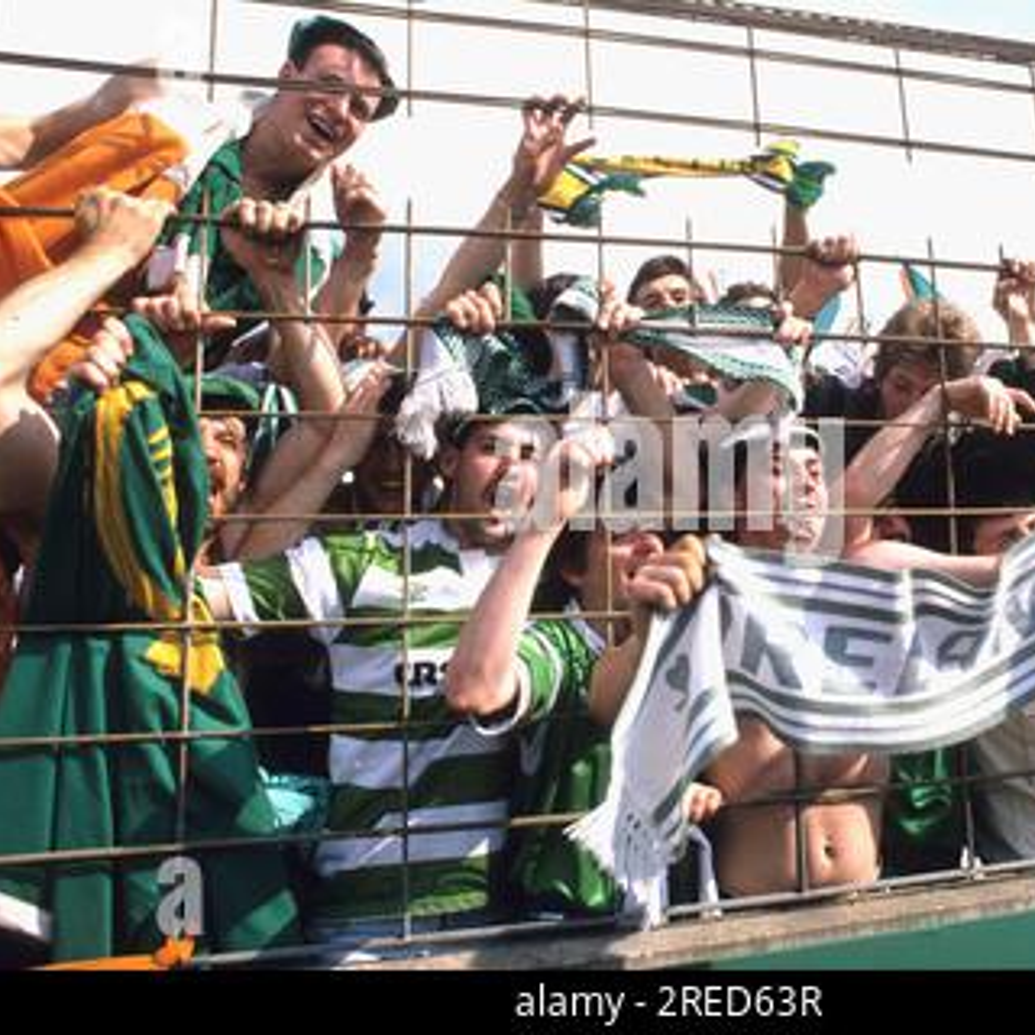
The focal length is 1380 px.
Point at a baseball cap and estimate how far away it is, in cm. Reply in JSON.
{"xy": [350, 40], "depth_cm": 201.4}
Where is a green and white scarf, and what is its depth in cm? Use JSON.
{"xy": [907, 677], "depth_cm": 180.8}
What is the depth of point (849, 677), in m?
1.780
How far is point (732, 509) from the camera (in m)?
1.916
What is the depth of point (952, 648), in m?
1.840
